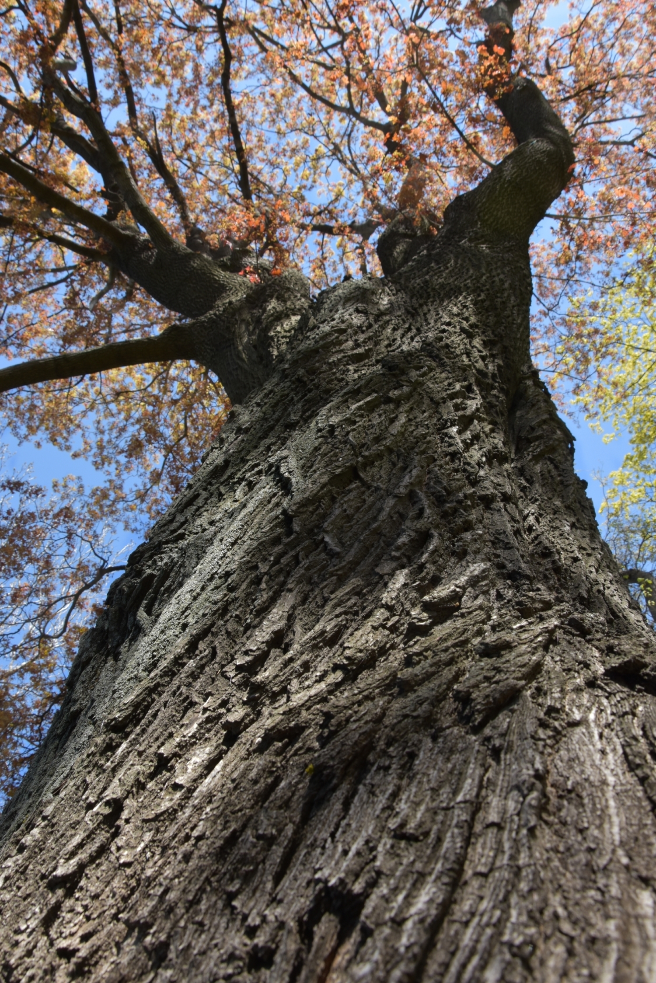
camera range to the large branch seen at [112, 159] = 4.46 metres
